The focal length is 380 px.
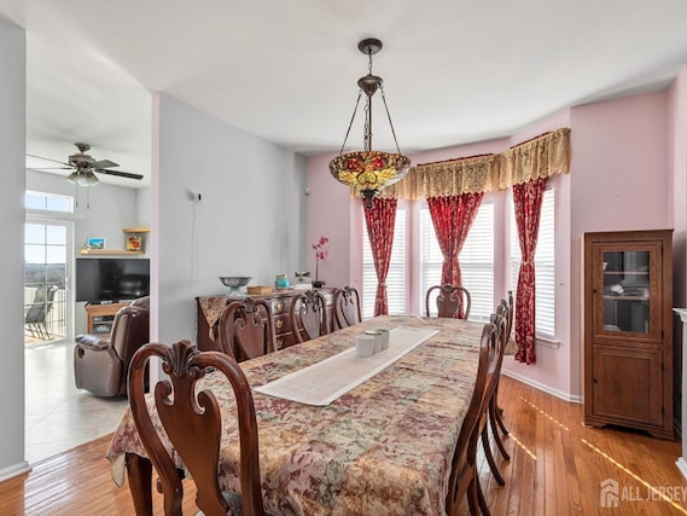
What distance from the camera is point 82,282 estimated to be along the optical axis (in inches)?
256

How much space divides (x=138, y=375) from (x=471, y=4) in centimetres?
245

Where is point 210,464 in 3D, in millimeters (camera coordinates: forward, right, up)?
(999, -350, -543)

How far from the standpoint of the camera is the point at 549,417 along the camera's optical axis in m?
3.30

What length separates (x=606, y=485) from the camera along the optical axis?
229cm

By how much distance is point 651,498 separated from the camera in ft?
7.12

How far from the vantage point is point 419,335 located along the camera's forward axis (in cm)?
275

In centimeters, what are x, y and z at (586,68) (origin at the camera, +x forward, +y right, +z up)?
(287, 182, 142)

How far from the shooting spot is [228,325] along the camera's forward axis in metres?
2.06

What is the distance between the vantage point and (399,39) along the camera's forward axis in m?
2.49

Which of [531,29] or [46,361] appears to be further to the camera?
[46,361]

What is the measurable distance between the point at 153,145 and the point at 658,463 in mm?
4508

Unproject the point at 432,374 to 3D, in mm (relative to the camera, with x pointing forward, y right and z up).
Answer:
(1831, 429, -557)

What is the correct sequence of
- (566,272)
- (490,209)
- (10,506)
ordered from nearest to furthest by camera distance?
(10,506) < (566,272) < (490,209)

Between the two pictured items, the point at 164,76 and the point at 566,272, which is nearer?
the point at 164,76

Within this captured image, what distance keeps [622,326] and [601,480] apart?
1254 millimetres

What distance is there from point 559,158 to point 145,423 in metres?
3.95

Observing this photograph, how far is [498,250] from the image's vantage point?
4595mm

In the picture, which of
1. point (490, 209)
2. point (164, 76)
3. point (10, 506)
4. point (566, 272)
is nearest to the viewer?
point (10, 506)

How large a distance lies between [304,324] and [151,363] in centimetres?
154

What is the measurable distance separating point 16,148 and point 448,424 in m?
2.94

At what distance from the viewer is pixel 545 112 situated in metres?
3.76

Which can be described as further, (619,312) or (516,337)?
(516,337)
